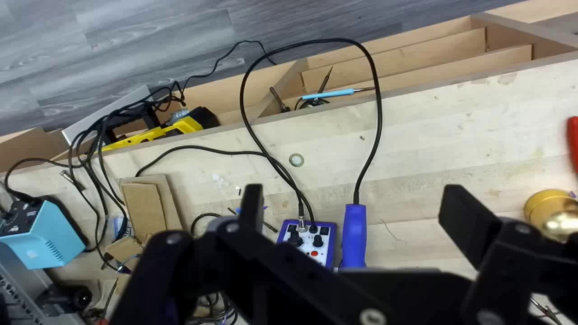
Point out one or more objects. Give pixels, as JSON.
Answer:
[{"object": "cord", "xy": [379, 109]}]

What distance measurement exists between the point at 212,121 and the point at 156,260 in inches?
29.75

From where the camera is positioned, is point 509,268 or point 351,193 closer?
point 509,268

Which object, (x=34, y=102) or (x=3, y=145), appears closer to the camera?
(x=3, y=145)

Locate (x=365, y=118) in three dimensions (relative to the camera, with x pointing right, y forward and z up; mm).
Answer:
(115, 512, 71)

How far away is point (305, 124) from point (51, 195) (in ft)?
1.965

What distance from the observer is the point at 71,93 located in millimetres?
1710

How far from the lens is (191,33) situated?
1.446 m

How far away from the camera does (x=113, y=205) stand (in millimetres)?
707

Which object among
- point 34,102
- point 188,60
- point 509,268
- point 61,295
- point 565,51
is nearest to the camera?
point 509,268

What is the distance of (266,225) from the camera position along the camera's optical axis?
2.131 feet

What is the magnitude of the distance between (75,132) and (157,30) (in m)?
0.872

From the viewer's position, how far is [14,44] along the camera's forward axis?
1.638 m

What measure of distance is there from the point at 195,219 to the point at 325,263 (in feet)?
0.984

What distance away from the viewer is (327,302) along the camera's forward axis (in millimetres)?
74

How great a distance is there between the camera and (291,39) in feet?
4.526

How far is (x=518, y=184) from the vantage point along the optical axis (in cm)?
51.3

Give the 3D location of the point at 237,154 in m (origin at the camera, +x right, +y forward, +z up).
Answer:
(-0.095, 0.589, 0.016)
